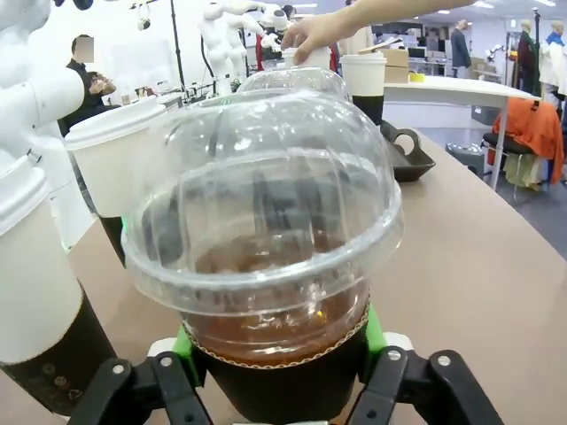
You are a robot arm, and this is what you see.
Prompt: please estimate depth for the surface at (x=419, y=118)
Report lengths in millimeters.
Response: 4138

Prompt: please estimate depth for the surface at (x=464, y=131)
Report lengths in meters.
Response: 3.748

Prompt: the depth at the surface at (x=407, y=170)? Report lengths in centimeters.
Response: 41.5

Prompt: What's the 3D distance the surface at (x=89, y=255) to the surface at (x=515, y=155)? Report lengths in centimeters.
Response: 277.7

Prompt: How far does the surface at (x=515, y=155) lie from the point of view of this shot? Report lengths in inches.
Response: 81.6

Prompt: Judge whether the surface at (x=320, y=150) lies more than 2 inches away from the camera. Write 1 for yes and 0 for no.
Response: 1

